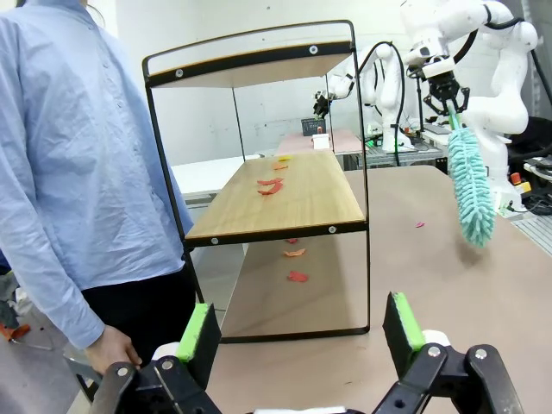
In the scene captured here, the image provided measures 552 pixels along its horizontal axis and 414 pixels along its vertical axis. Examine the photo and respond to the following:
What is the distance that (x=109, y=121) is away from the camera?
465 millimetres

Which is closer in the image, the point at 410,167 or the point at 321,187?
the point at 321,187

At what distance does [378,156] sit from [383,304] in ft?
5.546

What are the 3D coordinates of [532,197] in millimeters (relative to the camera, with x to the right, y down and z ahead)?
(979, -53, 908)

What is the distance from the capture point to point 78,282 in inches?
16.75

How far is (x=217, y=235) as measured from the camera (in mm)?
333

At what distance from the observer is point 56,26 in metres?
0.357

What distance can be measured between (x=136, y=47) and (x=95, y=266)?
201.9 cm

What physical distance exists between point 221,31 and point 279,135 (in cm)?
143.1

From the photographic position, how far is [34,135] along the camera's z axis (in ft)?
1.178

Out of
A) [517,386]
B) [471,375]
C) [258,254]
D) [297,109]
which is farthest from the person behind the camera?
[297,109]

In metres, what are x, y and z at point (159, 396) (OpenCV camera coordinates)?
(-0.041, 0.065, 0.091)

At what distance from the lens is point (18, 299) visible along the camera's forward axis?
1.405 metres

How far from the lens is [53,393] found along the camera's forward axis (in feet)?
3.939

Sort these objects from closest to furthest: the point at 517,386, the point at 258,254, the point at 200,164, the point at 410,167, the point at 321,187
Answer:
the point at 517,386, the point at 321,187, the point at 258,254, the point at 410,167, the point at 200,164

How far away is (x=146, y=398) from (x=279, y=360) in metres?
0.294

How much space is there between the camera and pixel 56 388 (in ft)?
4.078

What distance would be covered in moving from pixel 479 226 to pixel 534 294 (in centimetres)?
15.4

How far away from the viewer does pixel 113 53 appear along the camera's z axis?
1.622 ft

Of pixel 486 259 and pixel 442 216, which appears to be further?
pixel 442 216

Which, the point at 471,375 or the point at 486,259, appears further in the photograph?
the point at 486,259

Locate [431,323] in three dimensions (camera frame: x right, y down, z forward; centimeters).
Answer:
(20.8, 15.0, 36.5)

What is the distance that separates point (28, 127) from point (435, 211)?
0.836m
